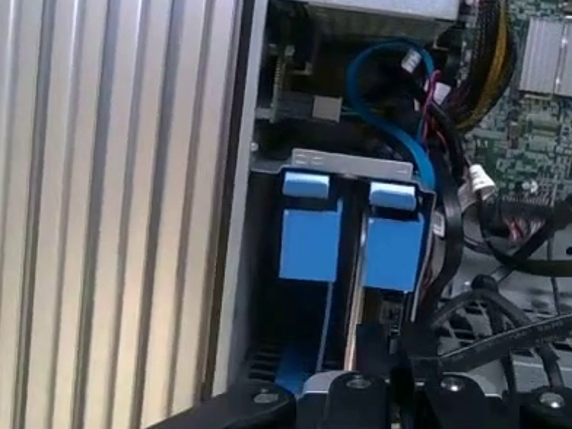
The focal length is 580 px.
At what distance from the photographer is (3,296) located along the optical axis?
394 millimetres

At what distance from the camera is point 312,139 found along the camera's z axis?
0.249m

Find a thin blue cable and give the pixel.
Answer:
(355, 88)

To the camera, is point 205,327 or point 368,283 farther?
point 205,327

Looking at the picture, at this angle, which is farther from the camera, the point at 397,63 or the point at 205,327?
the point at 205,327

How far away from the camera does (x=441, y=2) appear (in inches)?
7.20

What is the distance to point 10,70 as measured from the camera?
1.208 feet

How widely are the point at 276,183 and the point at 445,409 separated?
0.121 m

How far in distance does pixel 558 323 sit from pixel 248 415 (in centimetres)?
12.3

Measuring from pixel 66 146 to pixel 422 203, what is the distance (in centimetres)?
25.3

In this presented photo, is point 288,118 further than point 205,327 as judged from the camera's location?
No

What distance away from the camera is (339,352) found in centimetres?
24.8

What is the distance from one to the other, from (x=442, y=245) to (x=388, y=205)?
5.6 centimetres

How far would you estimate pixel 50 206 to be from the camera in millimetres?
381

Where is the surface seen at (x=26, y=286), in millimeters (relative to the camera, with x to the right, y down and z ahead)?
(-167, 46, 397)

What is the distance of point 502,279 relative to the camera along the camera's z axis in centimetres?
33.9

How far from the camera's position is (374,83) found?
0.270m

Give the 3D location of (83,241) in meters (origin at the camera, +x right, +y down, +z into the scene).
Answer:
(-0.128, 0.016, 0.385)
